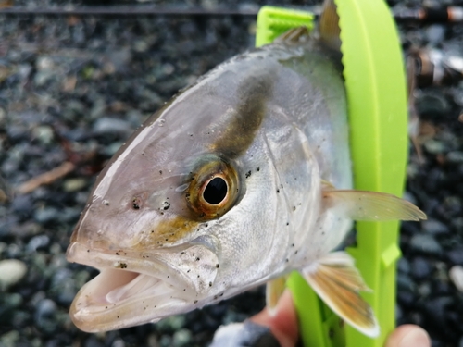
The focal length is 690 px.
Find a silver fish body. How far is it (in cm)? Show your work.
Pixel: (218, 190)
Edge pixels: (76, 323), (340, 79)
Apparent size = sqrt((340 - 76)^2 + (323 - 79)^2) = 359 px
Actual size: about 13.0 cm
Distance from the camera = focal length * actual size / apparent size = 690 * 13.0 / 359 = 25.0 cm
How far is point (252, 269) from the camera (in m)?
0.254
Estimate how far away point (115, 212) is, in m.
0.231
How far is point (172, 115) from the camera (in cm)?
25.2
